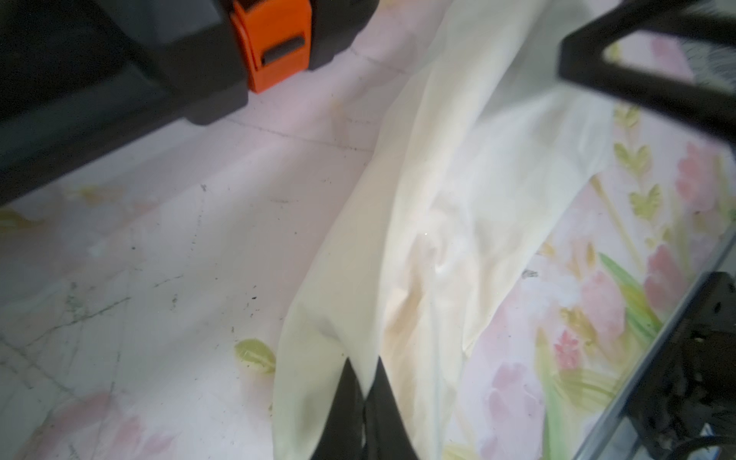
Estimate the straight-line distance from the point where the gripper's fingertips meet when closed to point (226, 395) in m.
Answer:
0.103

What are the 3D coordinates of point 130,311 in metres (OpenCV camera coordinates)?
(-0.125, 0.044, 0.139)

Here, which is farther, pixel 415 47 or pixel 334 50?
pixel 415 47

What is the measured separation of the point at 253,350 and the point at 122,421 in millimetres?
68

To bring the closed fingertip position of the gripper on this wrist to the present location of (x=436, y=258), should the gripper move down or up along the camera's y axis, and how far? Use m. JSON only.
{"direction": "up", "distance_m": 0.027}

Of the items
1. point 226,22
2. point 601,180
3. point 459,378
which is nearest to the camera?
point 226,22

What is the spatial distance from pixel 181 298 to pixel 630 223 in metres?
0.390

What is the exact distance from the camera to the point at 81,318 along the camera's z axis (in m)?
0.133

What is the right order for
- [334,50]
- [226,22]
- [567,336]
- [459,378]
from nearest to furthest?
[226,22], [334,50], [459,378], [567,336]

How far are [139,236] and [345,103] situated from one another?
0.484 feet

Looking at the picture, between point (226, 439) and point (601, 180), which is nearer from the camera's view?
point (226, 439)

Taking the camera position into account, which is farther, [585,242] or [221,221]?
[585,242]

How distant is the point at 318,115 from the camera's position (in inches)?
7.03

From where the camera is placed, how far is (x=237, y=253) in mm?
156

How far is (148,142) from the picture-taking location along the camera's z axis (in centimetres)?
14.9

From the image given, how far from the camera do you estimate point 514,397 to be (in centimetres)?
20.1

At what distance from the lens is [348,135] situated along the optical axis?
0.183 metres

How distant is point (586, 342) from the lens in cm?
22.7

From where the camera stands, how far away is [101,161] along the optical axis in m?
0.142

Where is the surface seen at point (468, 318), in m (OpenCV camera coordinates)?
(0.079, 0.067, 0.195)

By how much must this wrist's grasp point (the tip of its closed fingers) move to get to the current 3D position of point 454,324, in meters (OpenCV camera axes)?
(0.067, 0.019, 0.094)

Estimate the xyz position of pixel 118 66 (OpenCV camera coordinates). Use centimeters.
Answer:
(-10.2, -6.1, 10.7)

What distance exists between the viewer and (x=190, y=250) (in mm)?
149

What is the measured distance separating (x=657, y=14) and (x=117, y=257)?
24.6 centimetres

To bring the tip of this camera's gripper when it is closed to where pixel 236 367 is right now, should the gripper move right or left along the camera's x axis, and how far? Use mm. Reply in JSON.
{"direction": "left", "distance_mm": 74}

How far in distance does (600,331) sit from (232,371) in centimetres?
30.2

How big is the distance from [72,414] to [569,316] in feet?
1.109
